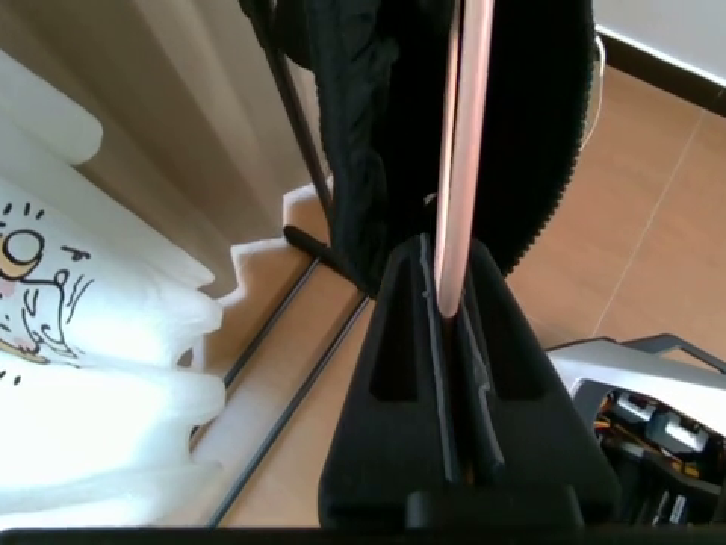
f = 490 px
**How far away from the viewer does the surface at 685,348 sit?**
Roughly 89.8 centimeters.

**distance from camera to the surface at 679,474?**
Roughly 77.2 centimeters.

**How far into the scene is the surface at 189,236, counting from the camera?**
Roughly 96.5 centimeters.

